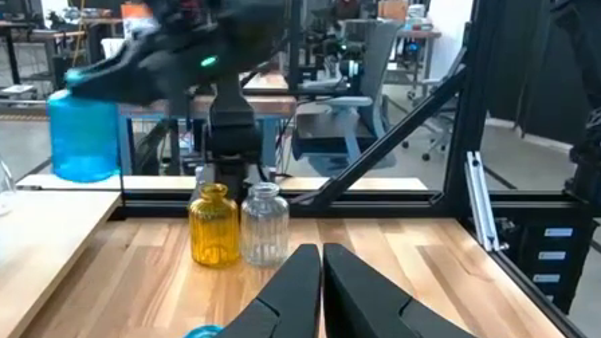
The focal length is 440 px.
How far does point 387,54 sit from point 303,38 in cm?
50.2

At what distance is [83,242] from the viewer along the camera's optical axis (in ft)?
1.66

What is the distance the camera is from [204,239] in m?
0.54

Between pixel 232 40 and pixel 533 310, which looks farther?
pixel 533 310

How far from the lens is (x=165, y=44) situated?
0.41 m

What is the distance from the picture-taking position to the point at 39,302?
1.312 feet

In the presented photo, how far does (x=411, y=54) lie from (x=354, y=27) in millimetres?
3183

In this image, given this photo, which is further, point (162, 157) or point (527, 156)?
point (527, 156)

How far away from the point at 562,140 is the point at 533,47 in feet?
2.78

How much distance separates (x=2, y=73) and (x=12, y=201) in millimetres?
5442

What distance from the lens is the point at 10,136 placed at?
387.8cm

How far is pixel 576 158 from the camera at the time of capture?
0.72 meters

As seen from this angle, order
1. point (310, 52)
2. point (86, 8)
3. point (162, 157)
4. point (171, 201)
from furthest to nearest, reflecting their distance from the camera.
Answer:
1. point (86, 8)
2. point (162, 157)
3. point (310, 52)
4. point (171, 201)

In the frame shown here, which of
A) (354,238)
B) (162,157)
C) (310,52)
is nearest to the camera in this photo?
(354,238)

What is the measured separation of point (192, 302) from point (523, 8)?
3979 millimetres

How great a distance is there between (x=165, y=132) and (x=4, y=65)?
3.72m

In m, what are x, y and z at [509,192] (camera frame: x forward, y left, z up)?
(0.760, -0.360, -0.041)

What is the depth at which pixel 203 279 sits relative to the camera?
1.691 feet

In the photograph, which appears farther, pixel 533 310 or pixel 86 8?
pixel 86 8

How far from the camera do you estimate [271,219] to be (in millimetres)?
540

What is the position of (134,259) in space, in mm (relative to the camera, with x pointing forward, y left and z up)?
(551, 216, -118)

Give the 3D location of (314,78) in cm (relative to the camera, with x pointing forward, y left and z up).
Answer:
(222.8, -6.8, 45.6)

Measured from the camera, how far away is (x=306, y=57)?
2208 mm
